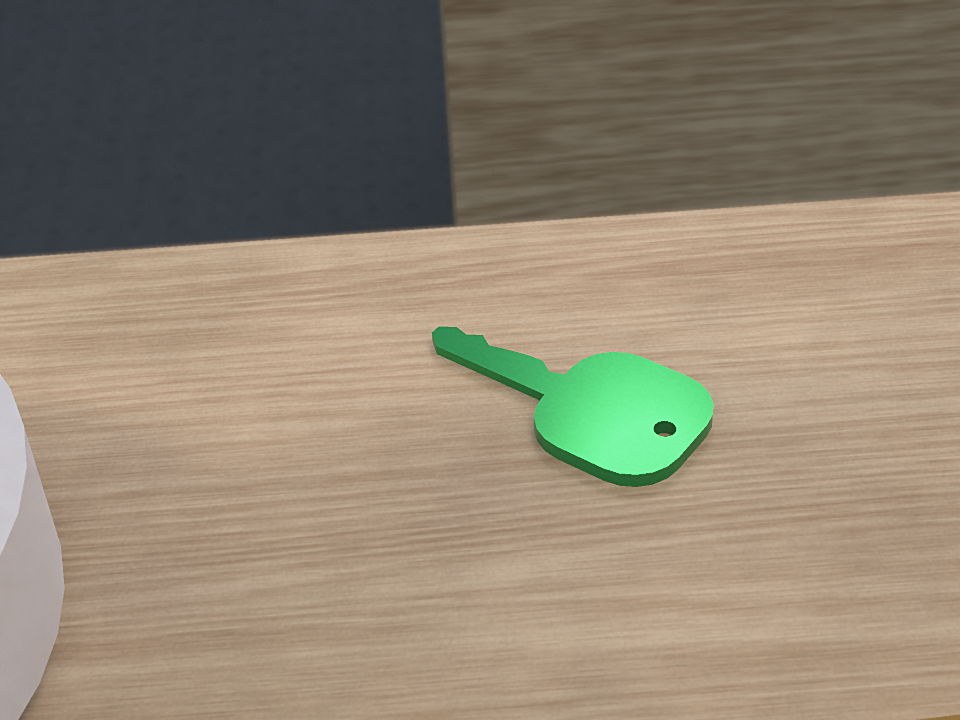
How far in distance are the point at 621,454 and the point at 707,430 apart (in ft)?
0.056

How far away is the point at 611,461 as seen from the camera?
0.279 m

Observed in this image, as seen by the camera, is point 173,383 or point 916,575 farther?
point 173,383

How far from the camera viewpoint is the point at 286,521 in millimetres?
276

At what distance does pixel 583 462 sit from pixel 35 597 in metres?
0.093

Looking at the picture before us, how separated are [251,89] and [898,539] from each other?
1868 millimetres

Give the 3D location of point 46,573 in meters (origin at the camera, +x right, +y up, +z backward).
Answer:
(-0.066, -0.032, -0.250)

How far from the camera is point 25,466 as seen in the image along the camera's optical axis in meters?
0.244

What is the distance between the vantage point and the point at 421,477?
0.926 feet

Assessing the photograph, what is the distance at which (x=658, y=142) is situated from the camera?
131.4 cm

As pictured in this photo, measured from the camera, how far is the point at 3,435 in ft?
0.804

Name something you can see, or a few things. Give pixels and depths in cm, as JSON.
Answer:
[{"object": "key", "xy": [599, 408], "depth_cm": 28.9}]

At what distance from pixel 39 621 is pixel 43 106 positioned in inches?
74.95

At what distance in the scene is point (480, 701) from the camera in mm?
246

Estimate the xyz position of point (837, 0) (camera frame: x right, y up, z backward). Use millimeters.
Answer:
(269, 270, -1240)

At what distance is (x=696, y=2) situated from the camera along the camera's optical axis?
123.4cm

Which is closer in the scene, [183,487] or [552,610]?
[552,610]

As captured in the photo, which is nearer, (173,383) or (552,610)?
(552,610)
